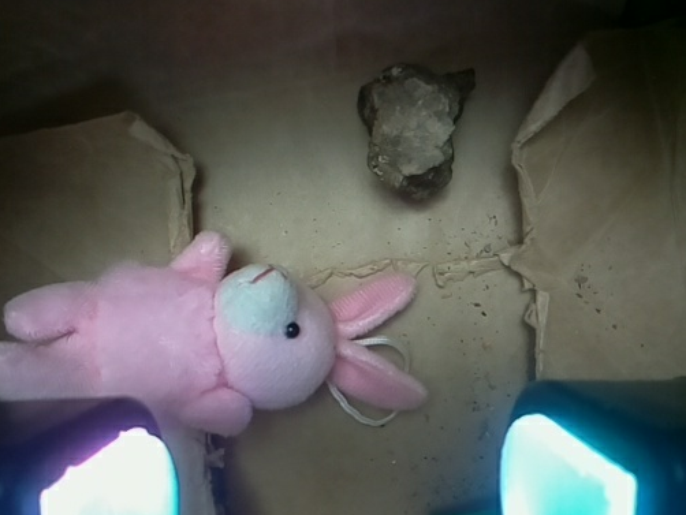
1. So how far away from us is the rock in this picture (m)? No need to be exact. Digits only. If something is missing from the image, reply NOT_FOUND.
0.14
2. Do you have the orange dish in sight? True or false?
False.
3. How far into the scene is the spot at pixel (90, 23), counting from the camera (m)? No need to be exact. Digits only.
0.12
